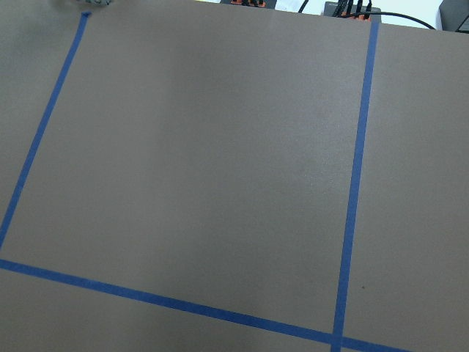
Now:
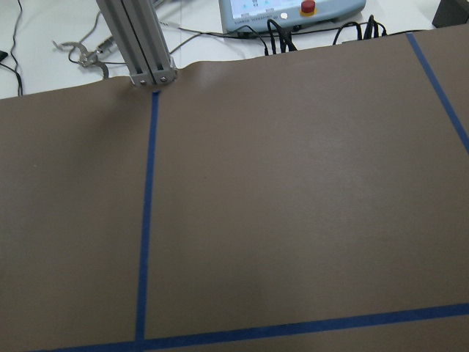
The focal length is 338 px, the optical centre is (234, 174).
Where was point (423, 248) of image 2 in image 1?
[302, 265]
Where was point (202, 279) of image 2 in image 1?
[94, 234]
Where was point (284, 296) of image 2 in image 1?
[159, 271]
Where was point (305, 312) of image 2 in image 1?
[172, 289]
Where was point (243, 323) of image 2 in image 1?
[116, 283]
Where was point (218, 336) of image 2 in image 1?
[91, 288]
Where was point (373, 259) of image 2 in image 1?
[251, 261]
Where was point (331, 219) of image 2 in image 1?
[229, 213]
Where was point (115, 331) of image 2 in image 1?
[7, 257]
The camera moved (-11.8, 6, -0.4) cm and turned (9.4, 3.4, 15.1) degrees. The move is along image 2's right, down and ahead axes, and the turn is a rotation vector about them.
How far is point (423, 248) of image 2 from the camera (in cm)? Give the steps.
Match in image 1: (302, 265)
Lens distortion: small
Corrected for the turn = (302, 265) rotated by (-9.4, -3.4, -15.1) degrees = (314, 306)
Shift in x = 314 - 423 = -109 px
Pixels from centre = 314 - 234 = 80 px
Depth = (focal length * move right - pixels from centre * move ahead) / shift = (338 * (-11.8) - 80 * (-0.4)) / (-109) = (-3988.4 - (-32)) / (-109) = -3956.4 / (-109) = 36.3 cm
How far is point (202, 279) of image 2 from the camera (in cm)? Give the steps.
Match in image 1: (94, 234)
Lens distortion: small
Corrected for the turn = (94, 234) rotated by (-9.4, -3.4, -15.1) degrees = (92, 336)
Shift in x = 92 - 202 = -110 px
Pixels from centre = 92 - 234 = -142 px
Depth = (focal length * move right - pixels from centre * move ahead) / shift = (338 * (-11.8) - (-142) * (-0.4)) / (-110) = (-3988.4 - 56.8) / (-110) = -4045.2 / (-110) = 36.8 cm
